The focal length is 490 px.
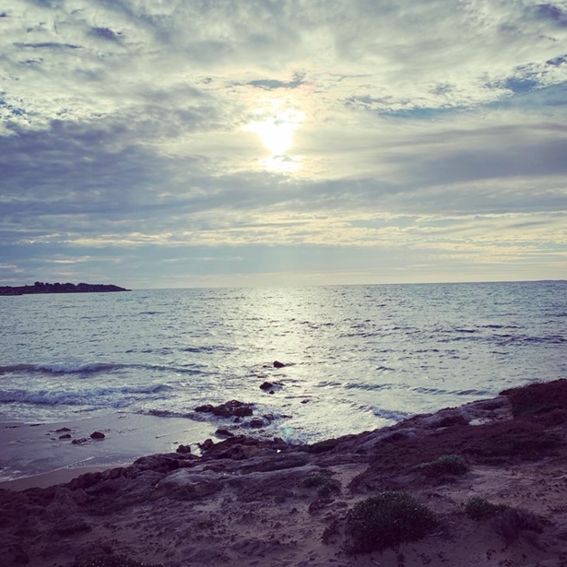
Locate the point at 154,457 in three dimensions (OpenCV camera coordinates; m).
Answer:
(-4.04, 5.47, 15.33)

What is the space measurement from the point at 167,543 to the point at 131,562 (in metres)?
1.60

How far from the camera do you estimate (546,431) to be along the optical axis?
1311 cm

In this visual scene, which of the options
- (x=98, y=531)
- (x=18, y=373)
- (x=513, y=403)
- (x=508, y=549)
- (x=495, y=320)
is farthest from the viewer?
(x=495, y=320)

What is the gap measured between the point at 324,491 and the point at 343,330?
50.7 metres

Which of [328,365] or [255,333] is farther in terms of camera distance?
[255,333]

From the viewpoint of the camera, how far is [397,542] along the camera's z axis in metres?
7.62

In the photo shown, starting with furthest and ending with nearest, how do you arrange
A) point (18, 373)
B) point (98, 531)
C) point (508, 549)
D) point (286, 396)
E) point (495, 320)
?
point (495, 320) > point (18, 373) > point (286, 396) > point (98, 531) > point (508, 549)

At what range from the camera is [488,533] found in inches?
299

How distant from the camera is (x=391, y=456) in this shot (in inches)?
497

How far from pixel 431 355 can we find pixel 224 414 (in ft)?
67.0

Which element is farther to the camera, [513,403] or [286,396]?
[286,396]

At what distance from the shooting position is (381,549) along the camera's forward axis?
760 cm

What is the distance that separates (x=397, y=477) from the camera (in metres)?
10.8

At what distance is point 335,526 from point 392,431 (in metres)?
7.44

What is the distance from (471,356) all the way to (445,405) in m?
14.7

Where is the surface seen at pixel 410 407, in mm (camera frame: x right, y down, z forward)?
(6119, 6007, 23610)

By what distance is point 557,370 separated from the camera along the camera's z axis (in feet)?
98.0

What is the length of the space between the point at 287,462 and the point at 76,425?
1341 centimetres

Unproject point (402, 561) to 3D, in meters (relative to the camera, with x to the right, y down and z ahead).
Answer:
(1.76, 4.13, 7.25)

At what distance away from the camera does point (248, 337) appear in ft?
191

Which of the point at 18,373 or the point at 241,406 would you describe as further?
the point at 18,373

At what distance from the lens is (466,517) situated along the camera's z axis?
8.05 meters
